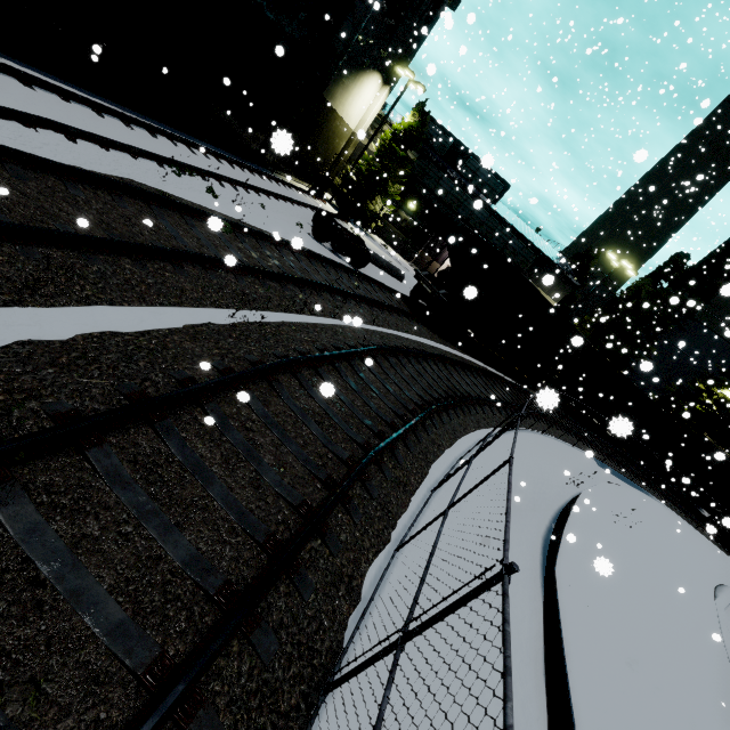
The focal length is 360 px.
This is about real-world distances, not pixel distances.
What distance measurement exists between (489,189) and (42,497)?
37.0 meters

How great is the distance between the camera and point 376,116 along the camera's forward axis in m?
30.6

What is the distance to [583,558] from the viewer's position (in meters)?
8.48

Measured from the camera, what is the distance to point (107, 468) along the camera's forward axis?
3.21 m

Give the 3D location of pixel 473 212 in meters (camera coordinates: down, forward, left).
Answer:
(-12.92, 30.97, -9.24)

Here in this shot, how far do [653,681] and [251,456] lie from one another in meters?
8.07

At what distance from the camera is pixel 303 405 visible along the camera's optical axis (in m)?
5.91

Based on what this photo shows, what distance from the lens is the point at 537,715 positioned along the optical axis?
452cm

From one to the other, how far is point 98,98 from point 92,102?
2.34 metres

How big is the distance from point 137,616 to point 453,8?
35.7 m

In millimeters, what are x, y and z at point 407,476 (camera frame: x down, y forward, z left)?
(1972, 6473, -759)

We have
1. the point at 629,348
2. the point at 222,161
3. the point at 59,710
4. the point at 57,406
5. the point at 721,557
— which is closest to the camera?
the point at 59,710

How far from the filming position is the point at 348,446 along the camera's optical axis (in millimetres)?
5840

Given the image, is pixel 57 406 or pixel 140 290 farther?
pixel 140 290

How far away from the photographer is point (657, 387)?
38406mm

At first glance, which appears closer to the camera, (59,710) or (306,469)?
(59,710)

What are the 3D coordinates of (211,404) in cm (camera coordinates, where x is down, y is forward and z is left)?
(49, 450, 189)

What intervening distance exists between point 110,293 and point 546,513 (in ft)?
37.9

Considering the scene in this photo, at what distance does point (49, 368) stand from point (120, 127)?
9.91m

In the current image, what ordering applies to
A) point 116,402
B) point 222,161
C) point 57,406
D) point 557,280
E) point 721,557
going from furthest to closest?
point 557,280, point 721,557, point 222,161, point 116,402, point 57,406

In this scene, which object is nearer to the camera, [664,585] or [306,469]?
[306,469]

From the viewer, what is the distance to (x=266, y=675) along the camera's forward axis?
113 inches

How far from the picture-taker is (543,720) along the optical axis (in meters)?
4.57
